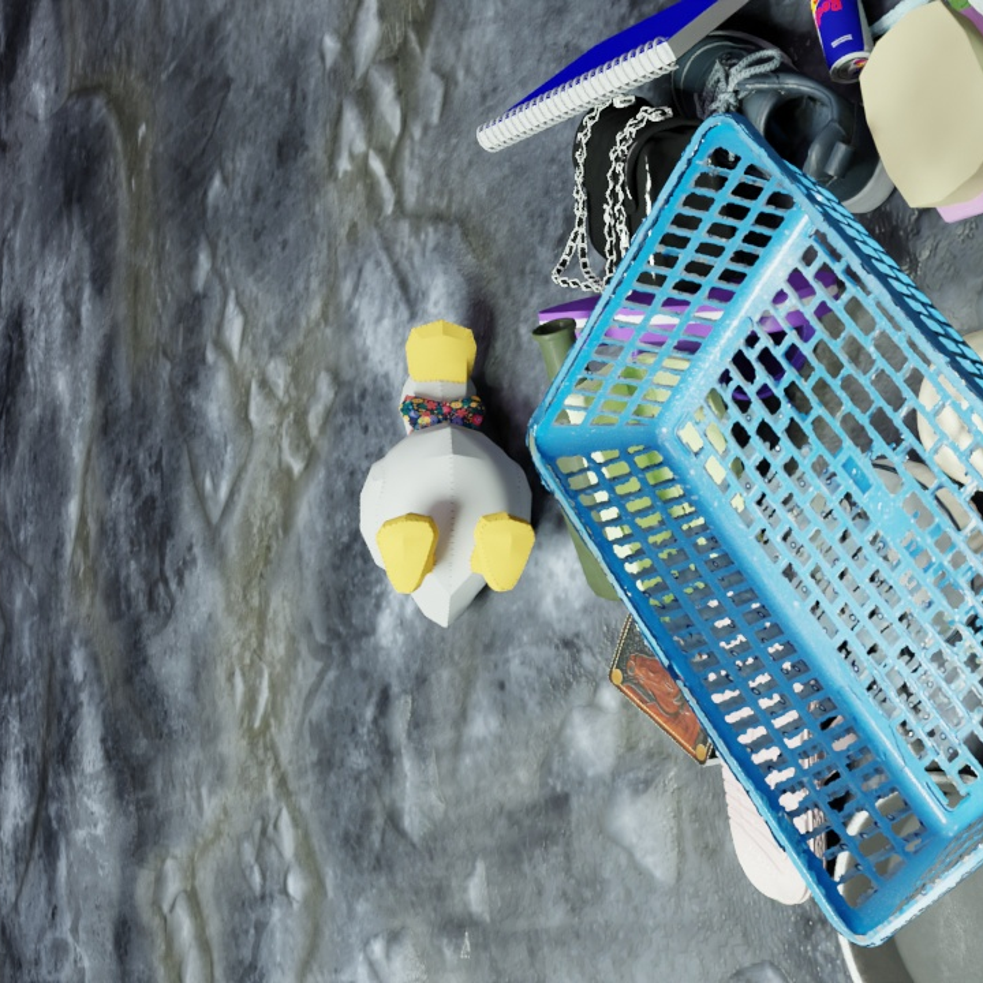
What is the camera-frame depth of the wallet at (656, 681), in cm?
92.5
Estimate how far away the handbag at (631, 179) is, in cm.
88.4
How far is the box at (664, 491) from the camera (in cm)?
84.3
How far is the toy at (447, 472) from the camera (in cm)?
107.0
